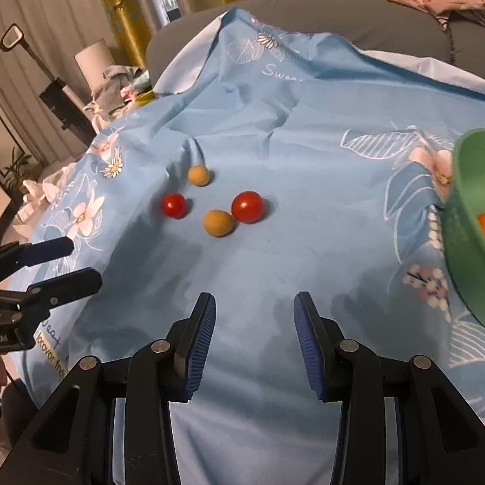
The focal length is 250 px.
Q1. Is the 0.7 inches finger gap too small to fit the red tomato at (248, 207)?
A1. yes

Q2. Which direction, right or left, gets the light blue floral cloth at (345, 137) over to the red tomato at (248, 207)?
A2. left

